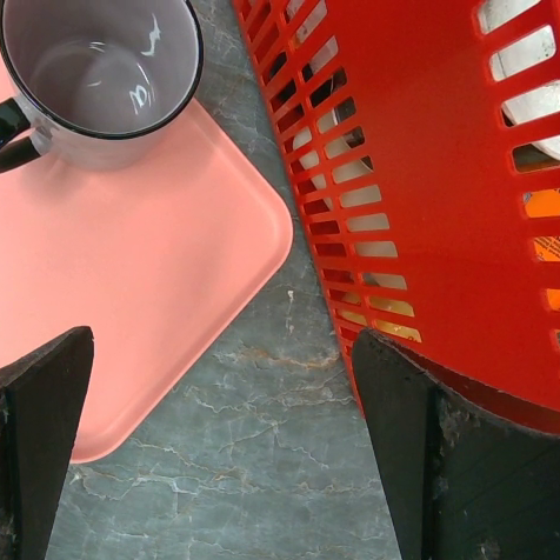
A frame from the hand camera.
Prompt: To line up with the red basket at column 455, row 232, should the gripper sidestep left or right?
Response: right

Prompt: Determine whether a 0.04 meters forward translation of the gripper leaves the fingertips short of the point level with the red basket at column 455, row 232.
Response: yep

